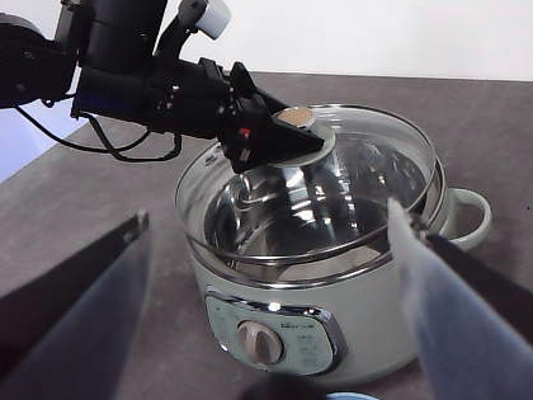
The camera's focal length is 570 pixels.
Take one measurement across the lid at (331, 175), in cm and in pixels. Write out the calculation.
Physical size ≈ 23.6 cm
Opposite edges: (188, 235), (425, 137)
Size in pixels = √((425 − 188)² + (235 − 137)²) = 256 px
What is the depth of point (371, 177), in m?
0.585
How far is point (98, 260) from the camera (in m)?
0.101
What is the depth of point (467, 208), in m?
0.478
